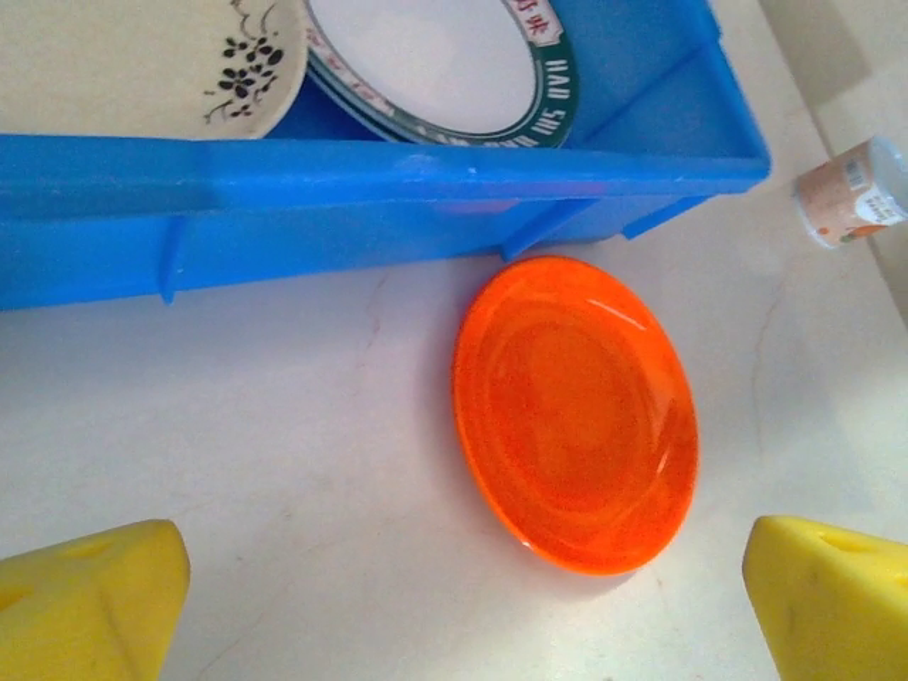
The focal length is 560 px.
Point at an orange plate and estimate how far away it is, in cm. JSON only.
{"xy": [575, 405], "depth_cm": 27.6}
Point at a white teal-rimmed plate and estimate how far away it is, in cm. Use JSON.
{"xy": [443, 71], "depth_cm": 27.6}
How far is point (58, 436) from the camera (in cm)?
16.9
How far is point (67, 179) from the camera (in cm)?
10.2
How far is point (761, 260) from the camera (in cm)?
42.7
